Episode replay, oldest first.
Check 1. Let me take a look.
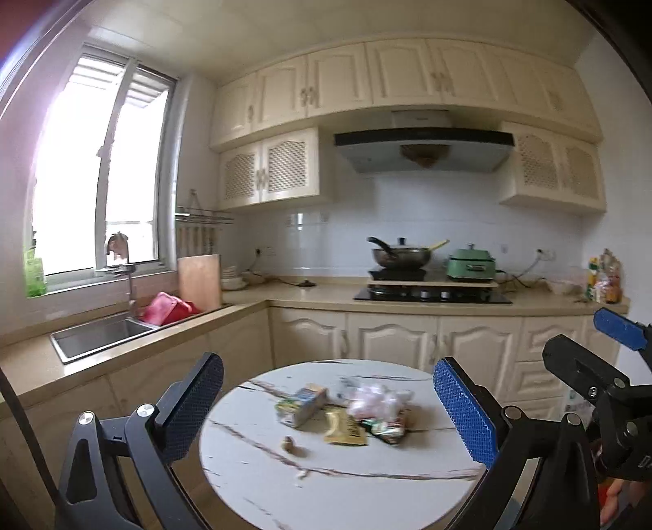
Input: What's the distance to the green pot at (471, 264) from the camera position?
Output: About 3.8ft.
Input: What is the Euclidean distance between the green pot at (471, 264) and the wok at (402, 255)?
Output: About 1.2ft.
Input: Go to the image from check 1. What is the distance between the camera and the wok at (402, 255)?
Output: About 4.4ft.
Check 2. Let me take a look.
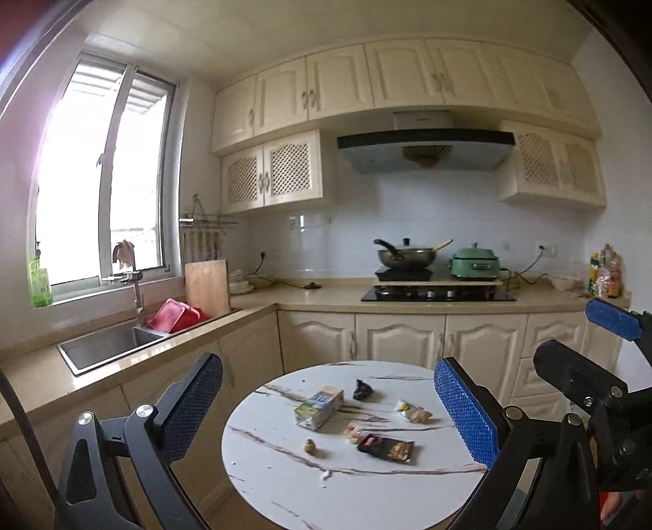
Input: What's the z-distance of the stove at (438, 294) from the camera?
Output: About 4.1ft.
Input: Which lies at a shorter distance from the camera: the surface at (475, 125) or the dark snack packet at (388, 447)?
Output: The dark snack packet at (388, 447).
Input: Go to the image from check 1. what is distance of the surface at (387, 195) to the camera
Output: About 5.7ft.
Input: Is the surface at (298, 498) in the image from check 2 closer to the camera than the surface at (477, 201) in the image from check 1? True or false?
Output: True.
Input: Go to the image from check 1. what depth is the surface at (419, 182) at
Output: About 5.4ft.
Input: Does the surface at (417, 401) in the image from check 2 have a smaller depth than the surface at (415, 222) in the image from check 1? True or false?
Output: True.
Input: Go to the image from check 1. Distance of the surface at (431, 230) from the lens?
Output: About 5.4ft.
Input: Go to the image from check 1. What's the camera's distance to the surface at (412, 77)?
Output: About 3.8ft.
